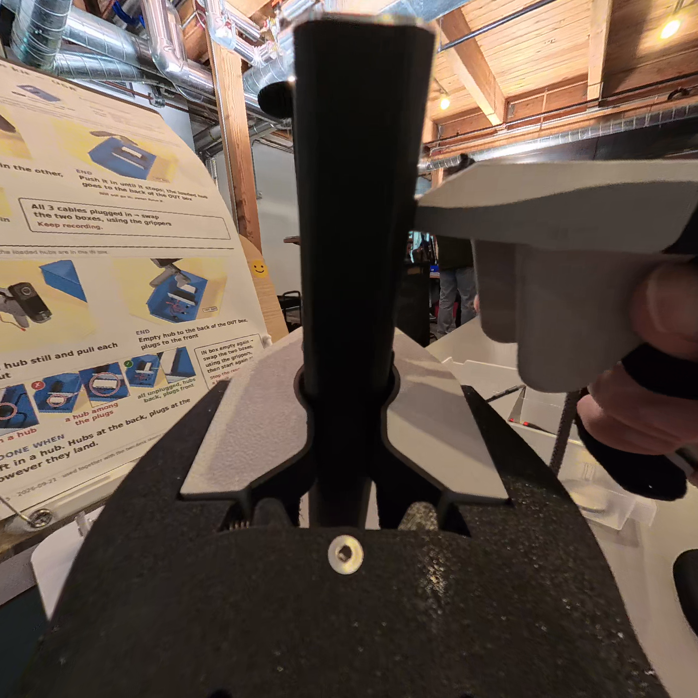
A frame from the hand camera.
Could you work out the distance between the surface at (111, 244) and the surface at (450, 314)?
312.1 centimetres.
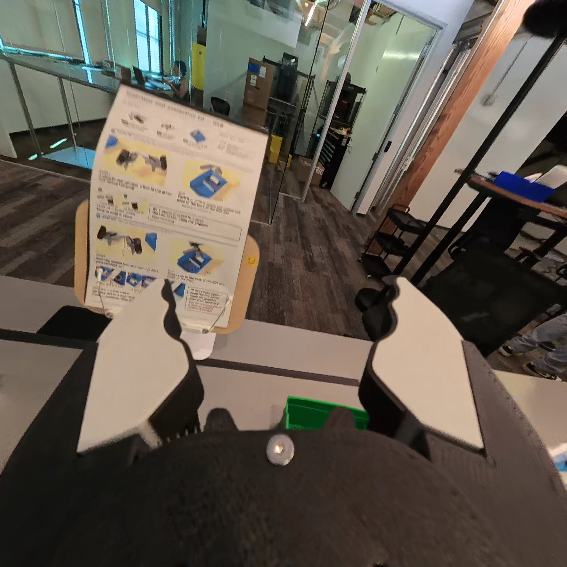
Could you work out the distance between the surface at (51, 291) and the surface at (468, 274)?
179.6 centimetres.
